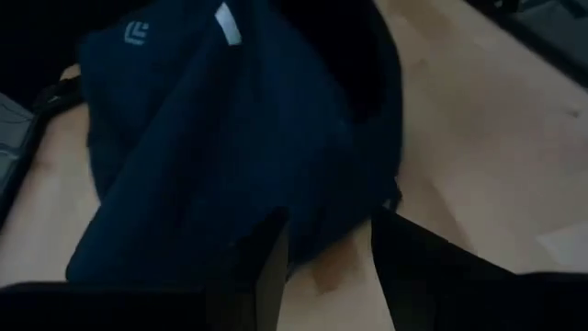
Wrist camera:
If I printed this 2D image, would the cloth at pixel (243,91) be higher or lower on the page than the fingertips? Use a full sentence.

In the 2D image, the cloth at pixel (243,91) appears higher than the fingertips.

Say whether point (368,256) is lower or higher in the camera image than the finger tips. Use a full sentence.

Point (368,256) is lower in the camera image.

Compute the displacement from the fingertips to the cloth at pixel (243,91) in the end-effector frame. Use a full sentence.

The TCP reaches the cloth at pixel (243,91) after a tool-frame translation of 5.4 cm left, 3.1 cm up and 15.6 cm forward.

